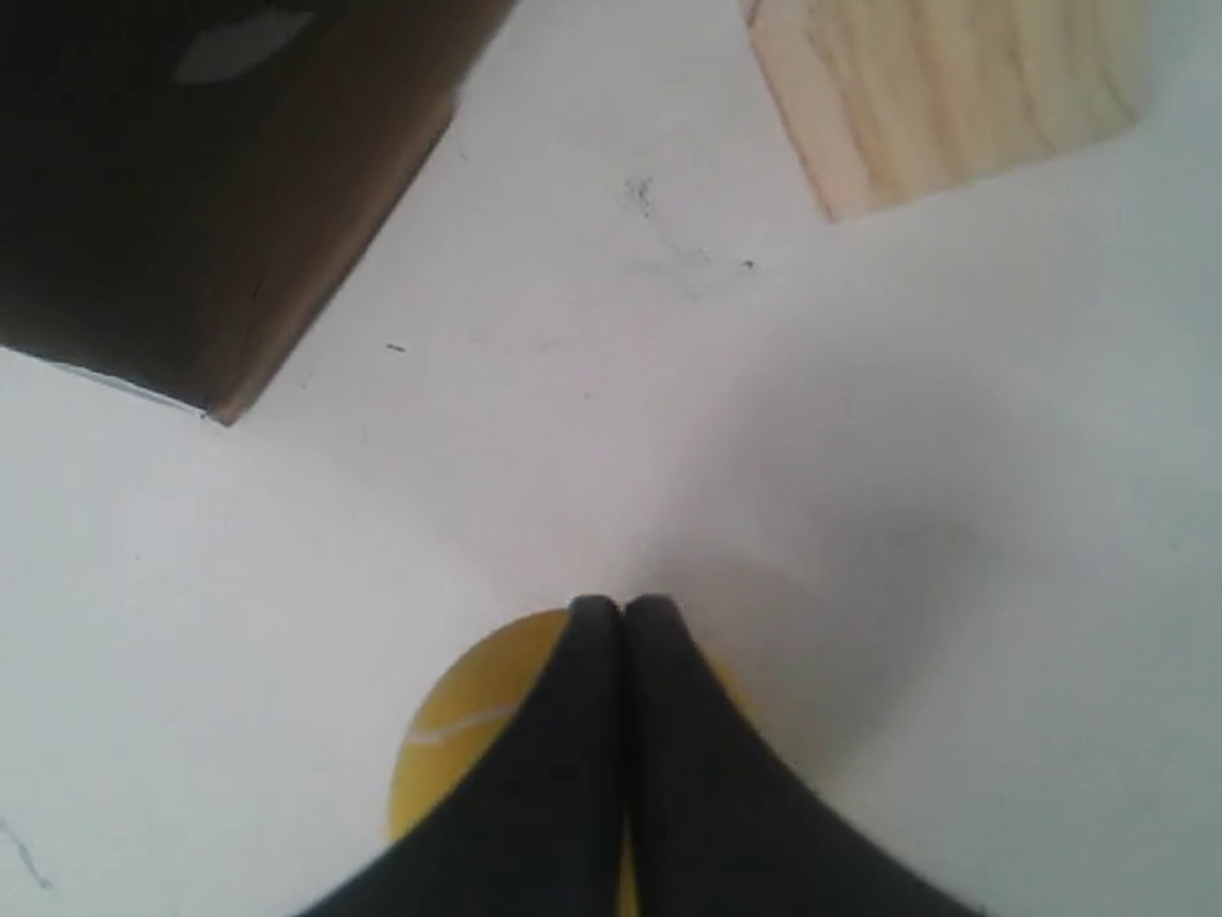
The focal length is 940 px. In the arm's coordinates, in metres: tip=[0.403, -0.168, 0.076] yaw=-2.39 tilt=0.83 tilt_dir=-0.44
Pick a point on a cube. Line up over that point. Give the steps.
Cube: at (955, 86)
Where the gripper would land: (741, 710)
Gap right in the picture: about 0.052 m
Gap up in the picture: about 0.099 m
Picture right, in the arm's axes = (cos(yaw), sin(yaw)) = (cos(-2.39), sin(-2.39)) = (-0.731, -0.683)
Picture up, in the arm's axes = (-sin(yaw), cos(yaw)) = (0.683, -0.731)
Move = gap right * picture right + gap up * picture up = 0.052 * (-0.731, -0.683) + 0.099 * (0.683, -0.731) = (0.030, -0.108) m
Target = tip + move = (0.403, -0.168) + (0.030, -0.108) = (0.433, -0.276) m
Distance to move = sqrt(0.030^2 + (-0.108)^2) = 0.112 m
Lined up before moving (within 0.02 m)? 0.112 >= 0.02, so no
